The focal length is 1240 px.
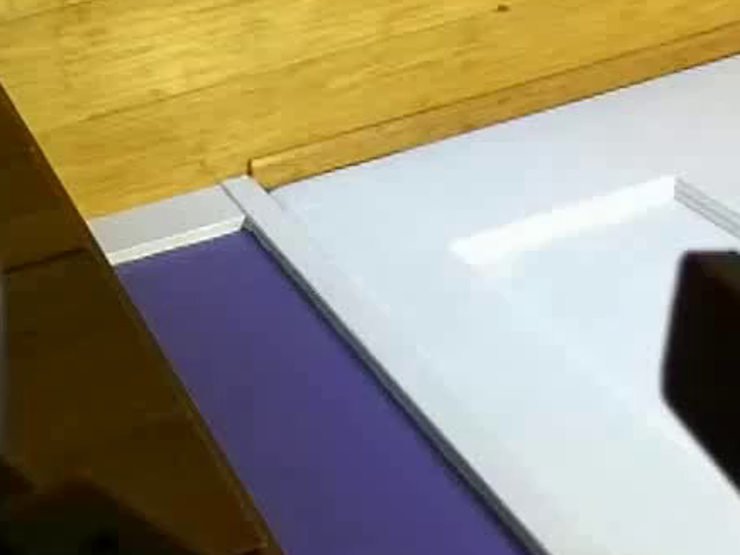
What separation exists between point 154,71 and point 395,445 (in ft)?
1.727

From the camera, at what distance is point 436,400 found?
1.175 m

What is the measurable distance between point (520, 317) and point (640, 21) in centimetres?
56.5

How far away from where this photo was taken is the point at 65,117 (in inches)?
53.94

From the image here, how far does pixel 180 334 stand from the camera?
1.297 metres

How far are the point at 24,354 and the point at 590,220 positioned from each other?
1003 mm

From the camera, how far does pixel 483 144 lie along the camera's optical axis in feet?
5.254

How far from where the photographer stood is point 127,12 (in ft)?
4.410

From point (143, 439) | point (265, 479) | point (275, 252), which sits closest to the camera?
point (143, 439)

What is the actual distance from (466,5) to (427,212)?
26.9 cm

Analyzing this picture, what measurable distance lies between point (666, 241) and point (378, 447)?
45.1cm

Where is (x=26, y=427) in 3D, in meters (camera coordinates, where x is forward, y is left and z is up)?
(0.492, 0.138, -0.062)

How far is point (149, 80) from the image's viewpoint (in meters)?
1.397

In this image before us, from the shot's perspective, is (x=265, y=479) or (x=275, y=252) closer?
(x=265, y=479)

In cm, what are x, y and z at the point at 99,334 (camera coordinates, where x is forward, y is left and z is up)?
(54.6, 12.0, -2.6)

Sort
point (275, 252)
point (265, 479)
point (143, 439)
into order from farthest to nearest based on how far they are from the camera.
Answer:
point (275, 252), point (265, 479), point (143, 439)

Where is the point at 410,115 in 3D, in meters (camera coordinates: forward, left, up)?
(1.582, -0.048, 0.202)

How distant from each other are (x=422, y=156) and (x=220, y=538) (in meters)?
1.177

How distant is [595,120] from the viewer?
164.7cm

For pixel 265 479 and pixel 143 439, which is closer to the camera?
pixel 143 439

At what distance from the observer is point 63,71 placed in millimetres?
1342

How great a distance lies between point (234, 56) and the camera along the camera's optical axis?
4.700ft
